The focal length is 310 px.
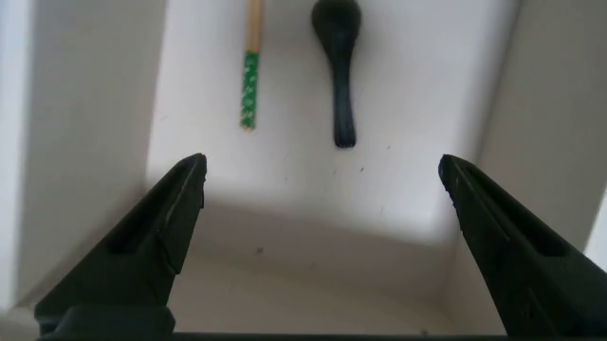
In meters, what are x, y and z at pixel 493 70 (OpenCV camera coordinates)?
(0.180, -0.095, 0.289)

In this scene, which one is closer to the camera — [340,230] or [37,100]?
[37,100]

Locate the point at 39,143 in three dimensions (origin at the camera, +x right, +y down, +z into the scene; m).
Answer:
(-0.171, -0.018, 0.198)

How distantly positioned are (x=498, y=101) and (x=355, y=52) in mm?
141

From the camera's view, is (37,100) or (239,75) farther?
(239,75)

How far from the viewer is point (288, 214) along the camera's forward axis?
0.328 meters

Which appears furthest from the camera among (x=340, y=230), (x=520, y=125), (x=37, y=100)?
(x=340, y=230)

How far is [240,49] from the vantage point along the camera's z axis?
0.300 meters

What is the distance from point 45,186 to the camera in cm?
20.9

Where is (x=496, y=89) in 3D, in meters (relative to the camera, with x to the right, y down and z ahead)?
(0.184, -0.077, 0.291)

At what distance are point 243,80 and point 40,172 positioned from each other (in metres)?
0.177

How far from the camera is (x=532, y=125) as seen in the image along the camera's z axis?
9.27 inches

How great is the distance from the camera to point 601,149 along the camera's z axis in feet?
0.581

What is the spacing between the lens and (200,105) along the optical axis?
312mm

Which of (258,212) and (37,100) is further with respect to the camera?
(258,212)

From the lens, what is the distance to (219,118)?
31.4cm

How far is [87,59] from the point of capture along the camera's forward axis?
8.71 inches

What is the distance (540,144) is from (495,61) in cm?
10.5

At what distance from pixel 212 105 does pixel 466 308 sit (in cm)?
30.8

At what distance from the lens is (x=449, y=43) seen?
28.4 cm

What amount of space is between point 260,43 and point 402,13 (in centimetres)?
13.5

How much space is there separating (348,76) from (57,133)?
0.770 ft

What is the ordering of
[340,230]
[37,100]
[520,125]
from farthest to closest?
[340,230], [520,125], [37,100]
